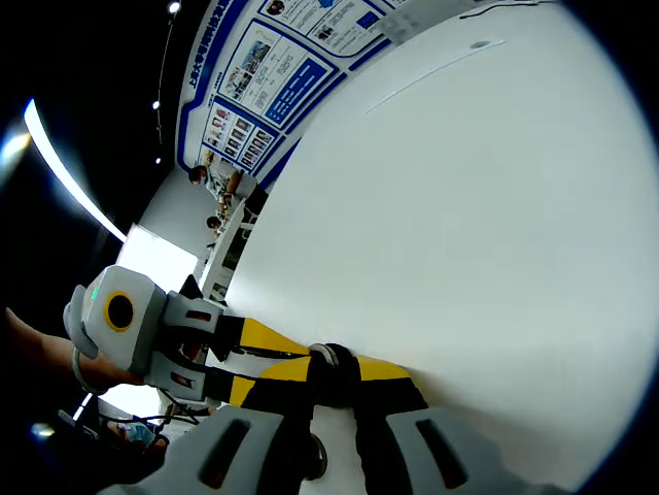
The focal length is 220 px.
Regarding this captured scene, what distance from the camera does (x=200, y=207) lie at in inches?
137.16

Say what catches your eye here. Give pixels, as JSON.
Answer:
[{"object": "ring", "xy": [332, 374]}]

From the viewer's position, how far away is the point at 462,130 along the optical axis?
13.6 cm

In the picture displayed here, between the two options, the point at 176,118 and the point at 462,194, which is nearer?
the point at 462,194

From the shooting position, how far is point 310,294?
20.5 cm

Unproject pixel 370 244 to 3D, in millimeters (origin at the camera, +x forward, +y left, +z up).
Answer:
(169, -29, 8)

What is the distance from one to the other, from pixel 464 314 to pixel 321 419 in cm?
11.4

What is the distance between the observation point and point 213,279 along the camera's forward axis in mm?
1700

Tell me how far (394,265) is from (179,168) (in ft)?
15.53

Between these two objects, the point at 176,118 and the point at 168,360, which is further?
the point at 176,118

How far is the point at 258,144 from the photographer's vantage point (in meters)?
2.60

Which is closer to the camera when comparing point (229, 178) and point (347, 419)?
point (347, 419)

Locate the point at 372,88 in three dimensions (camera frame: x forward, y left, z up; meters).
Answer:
(0.416, -0.095, 0.412)

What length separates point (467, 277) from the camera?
95mm

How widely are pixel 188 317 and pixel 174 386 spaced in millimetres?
58

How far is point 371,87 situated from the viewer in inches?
16.85

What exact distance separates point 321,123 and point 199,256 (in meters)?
3.70

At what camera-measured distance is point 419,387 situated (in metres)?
0.09
